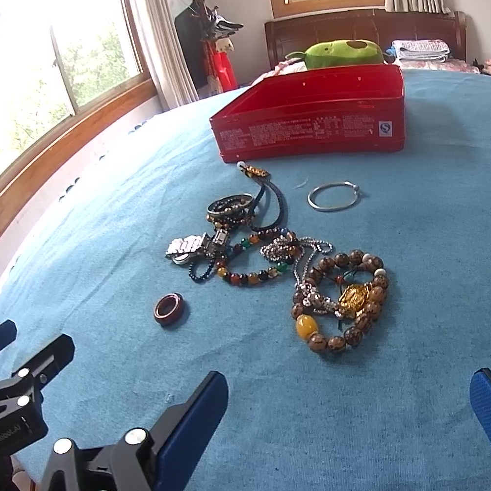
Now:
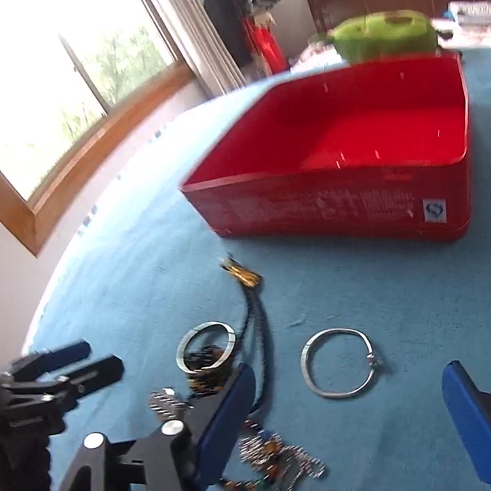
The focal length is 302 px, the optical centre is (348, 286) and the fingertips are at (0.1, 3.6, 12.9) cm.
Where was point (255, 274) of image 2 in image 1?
[264, 171]
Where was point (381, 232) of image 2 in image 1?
[351, 146]
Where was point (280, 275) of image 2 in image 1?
[283, 170]
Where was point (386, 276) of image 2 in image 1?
[356, 164]
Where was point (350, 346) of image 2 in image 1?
[340, 190]
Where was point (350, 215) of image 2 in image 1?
[334, 133]
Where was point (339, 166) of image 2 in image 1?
[331, 101]
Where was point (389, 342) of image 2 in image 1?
[364, 186]
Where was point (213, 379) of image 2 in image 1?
[239, 215]
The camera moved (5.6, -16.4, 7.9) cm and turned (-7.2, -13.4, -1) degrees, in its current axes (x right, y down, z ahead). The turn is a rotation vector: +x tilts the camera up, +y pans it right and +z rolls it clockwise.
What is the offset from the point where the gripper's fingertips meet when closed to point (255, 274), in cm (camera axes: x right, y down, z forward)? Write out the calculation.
Same point in image 1: (264, 171)
Lens distortion: too large to triangulate
Depth by eye ≈ 23.5 cm
Right of the camera ≈ -7.5 cm
Down from the camera ≈ -0.9 cm
From the fingertips = (right, down, depth) - fingertips = (-7.5, -0.9, 23.5) - (0.1, 3.6, 12.9) = (-7.6, -4.5, 10.6) cm
Between the fingers? no
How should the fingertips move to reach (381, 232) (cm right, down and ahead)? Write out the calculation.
Same point in image 1: (351, 146)
Lens distortion: too large to triangulate
Depth by eye ≈ 21.5 cm
Right of the camera = (x - centre x) × depth / focal length = (381 - 348) × 21.5 / 302 = 2.3 cm
Down from the camera = (y - centre y) × depth / focal length = (232 - 286) × 21.5 / 302 = -3.8 cm
From the fingertips = (right, down, depth) - fingertips = (2.3, -3.8, 21.5) - (0.1, 3.6, 12.9) = (2.2, -7.4, 8.6) cm
Between the fingers? no
